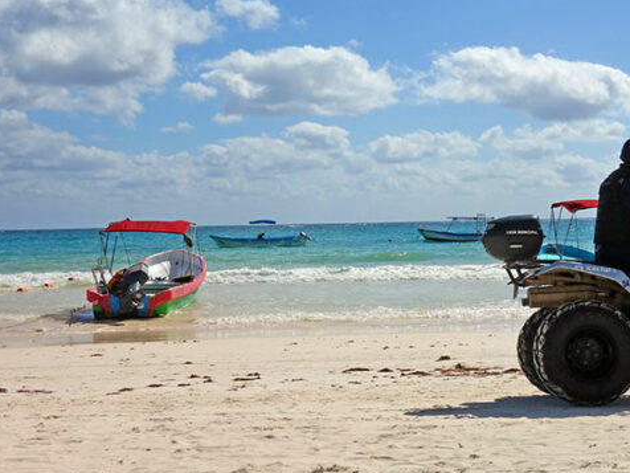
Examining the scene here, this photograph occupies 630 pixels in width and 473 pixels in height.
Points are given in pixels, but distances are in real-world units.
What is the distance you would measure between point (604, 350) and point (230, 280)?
2527 centimetres

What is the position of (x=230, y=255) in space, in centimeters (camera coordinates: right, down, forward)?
(-537, 118, 5555)

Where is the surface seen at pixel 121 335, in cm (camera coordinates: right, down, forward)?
(-380, 195, 1720)

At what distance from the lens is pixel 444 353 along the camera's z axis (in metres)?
11.8

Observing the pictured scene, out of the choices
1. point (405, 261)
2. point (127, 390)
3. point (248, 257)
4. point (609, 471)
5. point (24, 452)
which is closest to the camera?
point (609, 471)

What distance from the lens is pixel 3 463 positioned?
569 centimetres

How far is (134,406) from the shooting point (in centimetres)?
822

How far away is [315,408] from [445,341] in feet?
20.0

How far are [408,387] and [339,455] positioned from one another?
11.0ft

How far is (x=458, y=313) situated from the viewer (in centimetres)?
1838

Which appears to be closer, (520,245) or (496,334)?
(520,245)

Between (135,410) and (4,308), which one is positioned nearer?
(135,410)

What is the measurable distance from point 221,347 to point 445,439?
8.49 m

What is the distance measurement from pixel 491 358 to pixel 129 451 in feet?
20.6

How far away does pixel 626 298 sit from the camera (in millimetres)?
6656

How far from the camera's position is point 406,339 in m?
13.7

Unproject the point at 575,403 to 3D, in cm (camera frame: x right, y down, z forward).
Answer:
(209, 134, 674)

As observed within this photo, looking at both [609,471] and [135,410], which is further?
[135,410]

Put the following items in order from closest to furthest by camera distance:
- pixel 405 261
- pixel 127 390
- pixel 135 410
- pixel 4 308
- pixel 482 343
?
pixel 135 410 < pixel 127 390 < pixel 482 343 < pixel 4 308 < pixel 405 261

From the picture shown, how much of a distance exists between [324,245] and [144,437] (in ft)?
202

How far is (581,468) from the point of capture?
4750 mm

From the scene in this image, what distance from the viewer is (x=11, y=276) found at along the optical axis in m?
37.0

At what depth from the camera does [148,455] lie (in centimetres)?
568
